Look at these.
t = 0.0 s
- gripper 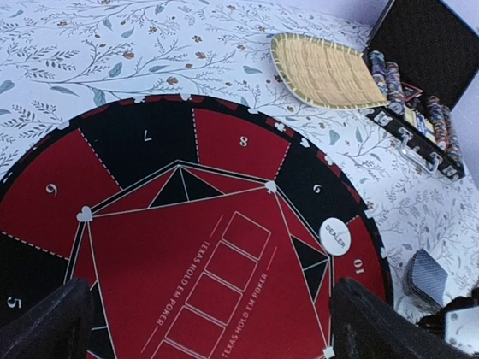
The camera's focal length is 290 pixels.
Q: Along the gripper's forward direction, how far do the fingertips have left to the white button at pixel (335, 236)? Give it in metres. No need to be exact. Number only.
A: 0.18
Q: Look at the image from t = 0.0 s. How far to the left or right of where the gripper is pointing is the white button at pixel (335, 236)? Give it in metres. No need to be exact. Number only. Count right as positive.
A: +0.15
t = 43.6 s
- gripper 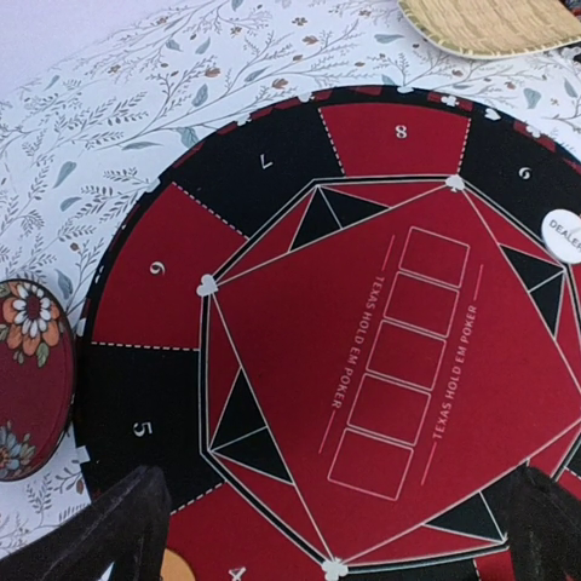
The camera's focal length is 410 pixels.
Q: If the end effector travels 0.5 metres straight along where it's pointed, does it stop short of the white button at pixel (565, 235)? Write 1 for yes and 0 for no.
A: 0
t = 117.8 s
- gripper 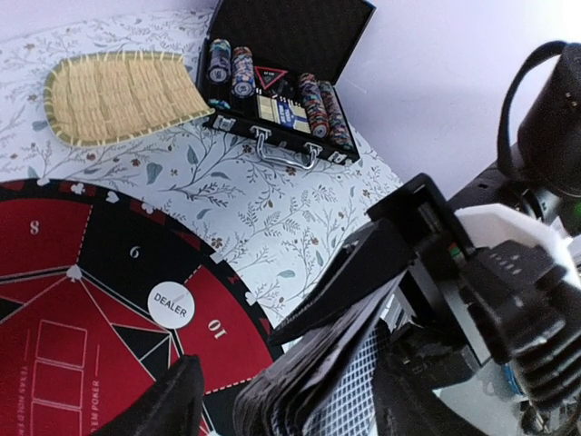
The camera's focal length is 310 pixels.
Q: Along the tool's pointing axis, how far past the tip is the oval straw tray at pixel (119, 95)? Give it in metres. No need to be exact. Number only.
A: 0.32
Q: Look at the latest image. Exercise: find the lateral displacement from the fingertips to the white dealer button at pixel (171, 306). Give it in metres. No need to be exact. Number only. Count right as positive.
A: -0.11
